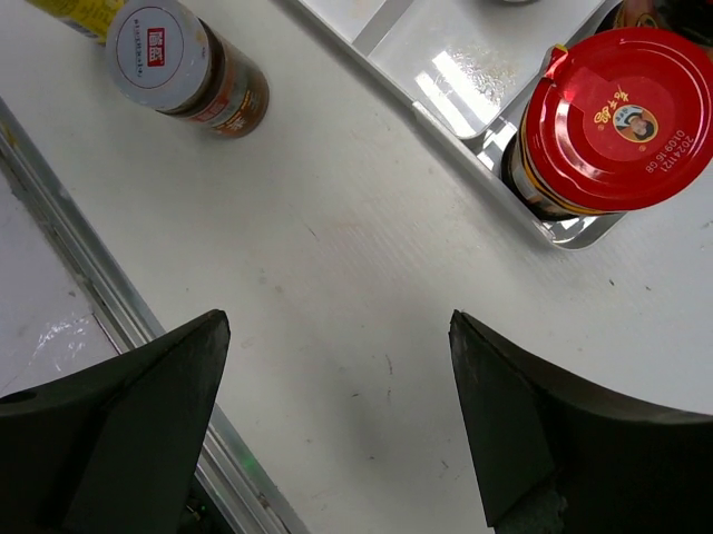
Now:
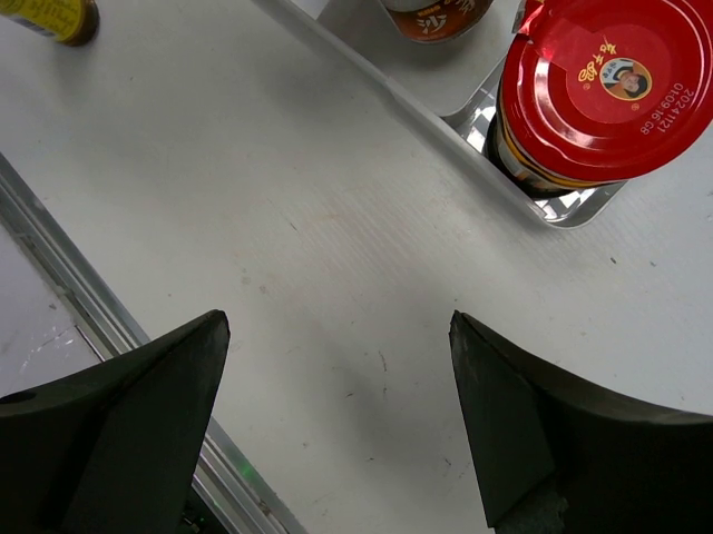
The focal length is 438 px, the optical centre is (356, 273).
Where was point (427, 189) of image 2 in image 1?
[441, 205]
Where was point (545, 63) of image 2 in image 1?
[565, 105]
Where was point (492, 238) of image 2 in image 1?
[500, 255]
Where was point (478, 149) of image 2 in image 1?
[493, 171]
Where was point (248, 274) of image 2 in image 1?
[266, 274]
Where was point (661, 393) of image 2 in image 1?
hidden
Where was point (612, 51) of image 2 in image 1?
[624, 99]
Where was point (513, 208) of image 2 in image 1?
[521, 228]
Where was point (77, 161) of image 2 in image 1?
[107, 156]
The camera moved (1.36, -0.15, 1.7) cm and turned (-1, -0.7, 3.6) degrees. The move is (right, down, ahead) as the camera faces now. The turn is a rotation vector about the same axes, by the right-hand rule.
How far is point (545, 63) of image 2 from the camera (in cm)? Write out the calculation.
Match in image 1: (565, 105)
Lens distortion: small
Without the rotation = (565, 105) rotated by (1, 0.7, -3.6) degrees = (562, 82)
Parallax in y = 82 − 63 = 19 px
Pixels from centre = 82 − 273 = -191 px
Depth = (focal length × move down − pixels from centre × move ahead) / parallax = (438 × (-0.15) − (-191) × 1.7) / 19 = (-65.7 − (-324.7)) / 19 = 259 / 19 = 13.6 cm
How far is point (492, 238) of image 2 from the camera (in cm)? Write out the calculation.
Match in image 1: (500, 255)
Lens distortion: small
Without the rotation = (500, 255) rotated by (1, 0.7, -3.6) degrees = (504, 238)
Parallax in x = 504 − 492 = 12 px
Pixels from centre = 504 − 356 = 148 px
Depth = (focal length × move right − pixels from centre × move ahead) / parallax = (438 × 1.36 − 148 × 1.7) / 12 = (595.68 − 251.6) / 12 = 344.08 / 12 = 28.7 cm
